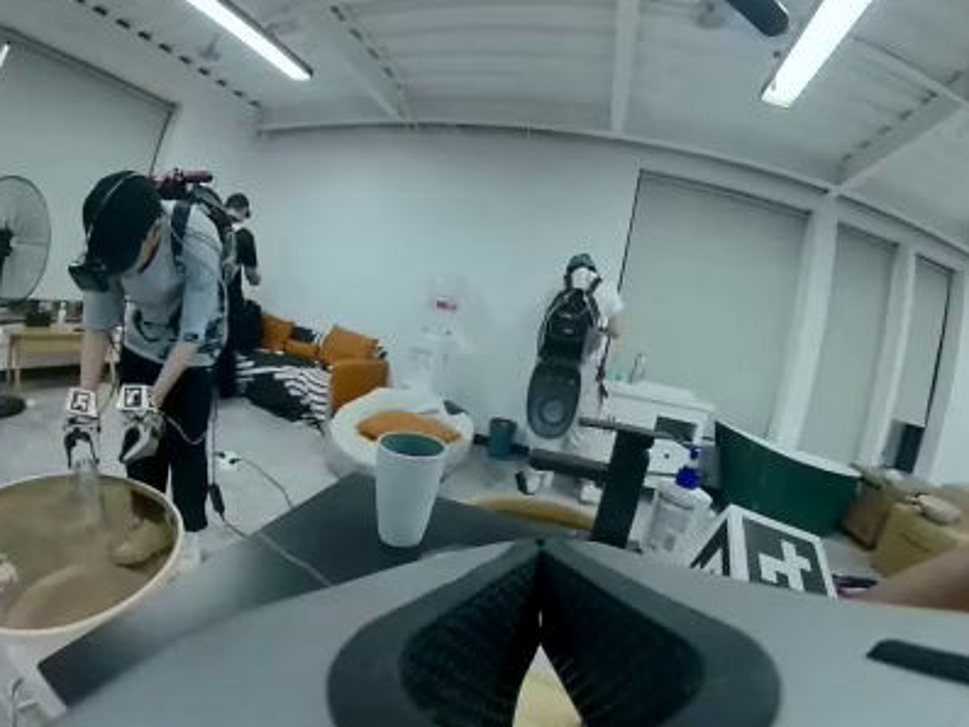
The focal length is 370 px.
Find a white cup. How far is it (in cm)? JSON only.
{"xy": [413, 459], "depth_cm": 37.7}
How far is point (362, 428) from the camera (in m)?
2.167
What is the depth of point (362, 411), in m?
2.332
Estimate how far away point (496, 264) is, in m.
3.016
